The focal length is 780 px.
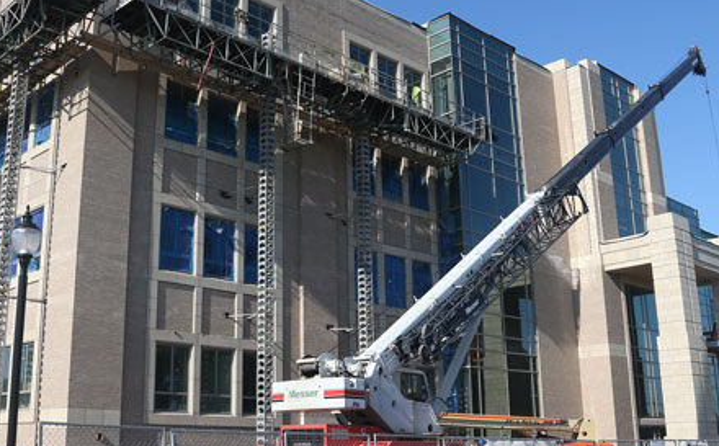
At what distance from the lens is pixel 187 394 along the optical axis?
23.3m

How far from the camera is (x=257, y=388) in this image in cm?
2436

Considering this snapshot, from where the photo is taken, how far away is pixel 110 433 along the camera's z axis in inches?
845

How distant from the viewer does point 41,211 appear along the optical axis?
23506 millimetres

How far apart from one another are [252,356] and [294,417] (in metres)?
2.40

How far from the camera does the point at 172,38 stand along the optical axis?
904 inches

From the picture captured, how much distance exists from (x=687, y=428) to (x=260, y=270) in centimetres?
2108

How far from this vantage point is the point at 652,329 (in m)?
40.7

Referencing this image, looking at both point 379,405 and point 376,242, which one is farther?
point 376,242

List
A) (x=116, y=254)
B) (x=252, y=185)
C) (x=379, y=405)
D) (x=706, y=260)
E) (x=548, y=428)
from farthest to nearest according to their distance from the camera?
(x=706, y=260), (x=548, y=428), (x=252, y=185), (x=116, y=254), (x=379, y=405)

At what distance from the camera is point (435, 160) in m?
33.5

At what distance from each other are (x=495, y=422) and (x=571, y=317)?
11.0 m

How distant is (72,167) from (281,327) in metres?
8.48

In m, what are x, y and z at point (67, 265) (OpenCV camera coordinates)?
(-8.23, 1.19, 21.45)

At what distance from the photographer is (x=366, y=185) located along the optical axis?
2921cm

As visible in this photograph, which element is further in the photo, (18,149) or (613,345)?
(613,345)

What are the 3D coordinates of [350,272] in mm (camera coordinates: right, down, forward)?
(-361, 1815, 29006)

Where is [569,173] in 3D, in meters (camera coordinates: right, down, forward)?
(7.00, -1.64, 27.15)

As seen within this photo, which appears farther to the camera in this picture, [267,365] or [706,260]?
[706,260]

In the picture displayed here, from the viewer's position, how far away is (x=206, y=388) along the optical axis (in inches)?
942

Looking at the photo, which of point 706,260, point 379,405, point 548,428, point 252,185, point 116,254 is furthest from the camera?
point 706,260

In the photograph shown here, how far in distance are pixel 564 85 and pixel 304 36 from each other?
17139 millimetres

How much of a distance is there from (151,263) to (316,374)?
7.76 m
